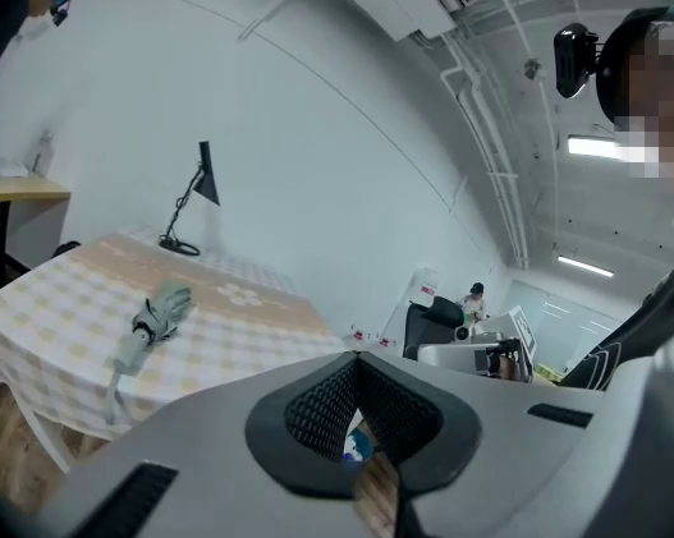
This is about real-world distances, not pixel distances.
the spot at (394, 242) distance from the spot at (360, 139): 0.97 m
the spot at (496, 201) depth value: 2.61 m
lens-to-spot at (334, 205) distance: 1.41 m
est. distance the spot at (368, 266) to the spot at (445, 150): 1.63 m
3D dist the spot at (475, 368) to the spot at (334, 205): 1.40 m
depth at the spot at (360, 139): 1.33 m
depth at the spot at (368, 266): 1.73 m
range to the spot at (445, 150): 1.76 m
